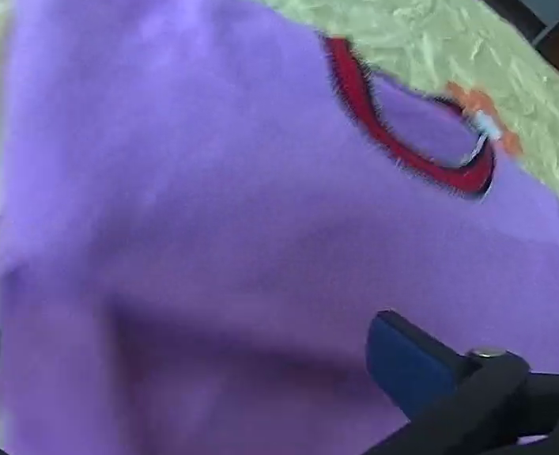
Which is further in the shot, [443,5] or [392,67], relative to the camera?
[443,5]

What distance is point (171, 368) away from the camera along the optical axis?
194 mm

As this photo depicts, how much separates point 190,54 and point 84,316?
6.35 inches

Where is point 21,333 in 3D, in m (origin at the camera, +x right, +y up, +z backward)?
(-0.078, -0.034, -0.167)

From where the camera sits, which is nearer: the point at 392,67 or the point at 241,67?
the point at 241,67

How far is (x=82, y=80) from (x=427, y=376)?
0.173 metres

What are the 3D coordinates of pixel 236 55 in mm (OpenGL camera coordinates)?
(-22, 91, -306)

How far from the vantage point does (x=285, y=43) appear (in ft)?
1.107

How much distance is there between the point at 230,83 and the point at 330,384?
0.510ft

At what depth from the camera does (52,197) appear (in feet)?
0.596

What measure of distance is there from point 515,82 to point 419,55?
0.200m

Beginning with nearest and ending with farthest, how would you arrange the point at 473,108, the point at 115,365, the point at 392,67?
the point at 115,365
the point at 392,67
the point at 473,108

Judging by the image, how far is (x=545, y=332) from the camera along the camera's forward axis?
35.5 cm

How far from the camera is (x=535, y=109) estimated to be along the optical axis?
0.617 m

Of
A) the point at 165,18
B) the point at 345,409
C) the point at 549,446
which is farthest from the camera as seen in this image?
the point at 165,18

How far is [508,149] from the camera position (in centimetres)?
49.5

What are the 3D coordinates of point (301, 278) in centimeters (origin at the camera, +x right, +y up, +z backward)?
(0.9, -2.1, -24.7)

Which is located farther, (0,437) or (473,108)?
(473,108)

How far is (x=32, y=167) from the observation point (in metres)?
0.185

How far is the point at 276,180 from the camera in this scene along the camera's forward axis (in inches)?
10.66

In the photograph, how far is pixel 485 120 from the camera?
1.640 feet

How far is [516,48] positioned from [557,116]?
0.118 meters

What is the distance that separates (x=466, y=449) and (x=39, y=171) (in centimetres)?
15.9
